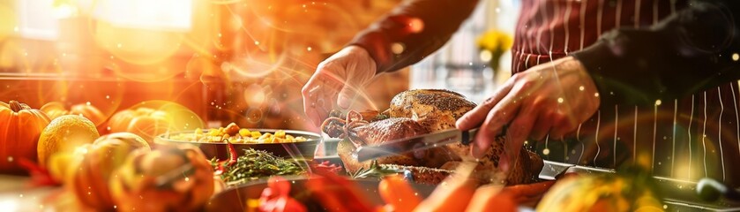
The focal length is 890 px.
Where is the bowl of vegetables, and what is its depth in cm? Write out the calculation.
Location: (246, 140)
Opposite edges: (154, 139), (317, 144)
Size in the image = sqrt((317 - 154)^2 + (144 - 139)^2) = 163 px
Actual size ≈ 27.3 cm
Depth = focal length * actual size / size in the image = 890 * 27.3 / 163 = 149.1 cm
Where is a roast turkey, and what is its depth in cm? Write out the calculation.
Location: (421, 123)
Opposite edges: (327, 119), (541, 160)
Size in the image = sqrt((541 - 327)^2 + (160 - 119)^2) = 218 px
Actual size ≈ 36.1 cm
Depth = focal length * actual size / size in the image = 890 * 36.1 / 218 = 147.4 cm
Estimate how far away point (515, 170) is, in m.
1.35
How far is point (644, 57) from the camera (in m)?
1.36
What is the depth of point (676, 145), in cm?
171.8
